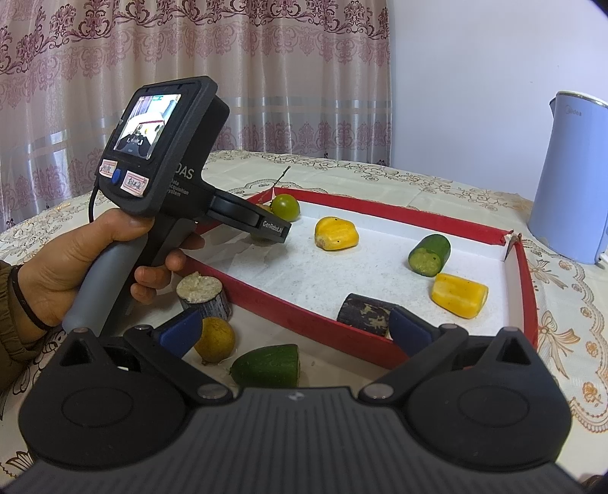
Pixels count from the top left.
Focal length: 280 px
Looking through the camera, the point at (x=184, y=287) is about 19.8cm away.
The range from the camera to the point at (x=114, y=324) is 17.5cm.
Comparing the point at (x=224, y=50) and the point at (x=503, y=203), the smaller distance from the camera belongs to the point at (x=503, y=203).
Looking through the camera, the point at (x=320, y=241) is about 28.9cm away.
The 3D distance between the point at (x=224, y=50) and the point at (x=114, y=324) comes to 103.7cm.
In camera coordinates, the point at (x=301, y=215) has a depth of 37.6cm.
